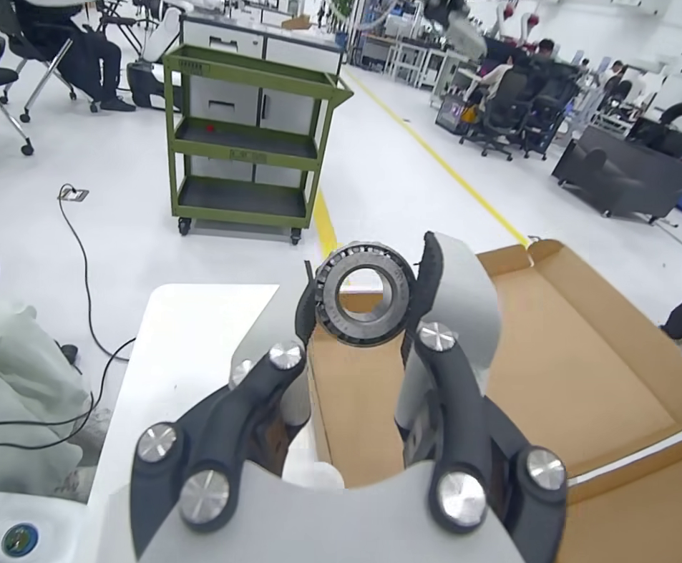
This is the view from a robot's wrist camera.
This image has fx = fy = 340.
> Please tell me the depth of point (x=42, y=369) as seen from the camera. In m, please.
0.661 m.
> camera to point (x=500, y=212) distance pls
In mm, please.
2506 mm.
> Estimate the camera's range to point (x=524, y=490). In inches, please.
2.5 in.
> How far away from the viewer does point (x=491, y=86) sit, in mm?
3452 mm.
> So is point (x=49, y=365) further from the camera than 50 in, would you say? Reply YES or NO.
NO.
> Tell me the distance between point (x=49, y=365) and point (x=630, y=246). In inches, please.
137.4 in.
